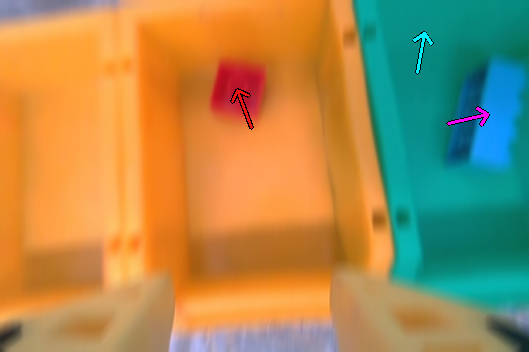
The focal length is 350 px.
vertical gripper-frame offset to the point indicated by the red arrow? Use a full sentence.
The TCP, moving up or down in the tool frame to center on the point indicated by the red arrow, needs to go 15 mm up.

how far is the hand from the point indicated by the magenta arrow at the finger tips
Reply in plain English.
Straight-line range from the fingertips to the point indicated by the magenta arrow: 184 mm.

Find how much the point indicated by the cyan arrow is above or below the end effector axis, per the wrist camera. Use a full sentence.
The vertical component of the point indicated by the cyan arrow's offset from the gripper axis, in the wrist image, is 50 mm up.

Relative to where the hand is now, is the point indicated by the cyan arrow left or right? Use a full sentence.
With respect to the fingers, the point indicated by the cyan arrow is located on the right.

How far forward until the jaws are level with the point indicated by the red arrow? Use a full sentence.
Along the tool axis, the point indicated by the red arrow sits beyond the tool tip by 156 mm.

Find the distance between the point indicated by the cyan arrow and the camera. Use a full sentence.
The camera is separated from the point indicated by the cyan arrow by 219 mm.

